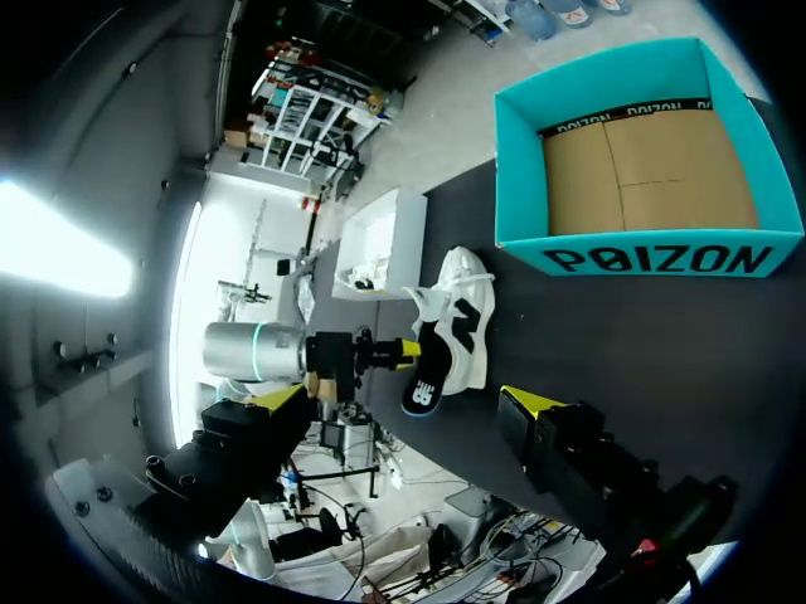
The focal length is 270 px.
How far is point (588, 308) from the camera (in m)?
0.332
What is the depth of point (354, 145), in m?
3.726
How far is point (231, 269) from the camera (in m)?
4.053
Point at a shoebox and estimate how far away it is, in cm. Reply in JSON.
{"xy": [583, 162], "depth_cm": 33.8}
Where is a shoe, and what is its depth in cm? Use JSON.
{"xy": [457, 307], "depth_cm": 45.8}
